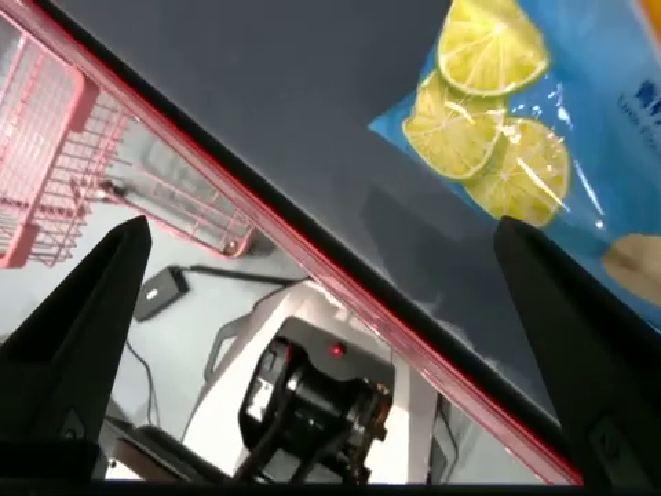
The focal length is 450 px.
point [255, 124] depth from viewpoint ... 24.6 cm.
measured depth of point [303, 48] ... 24.1 cm.
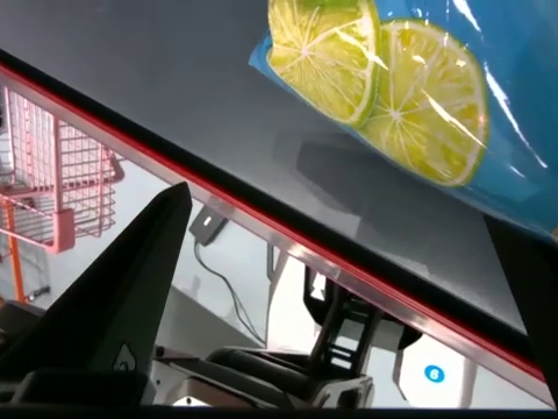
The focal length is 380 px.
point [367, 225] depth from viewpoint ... 14.5 cm.
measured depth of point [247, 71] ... 15.5 cm.
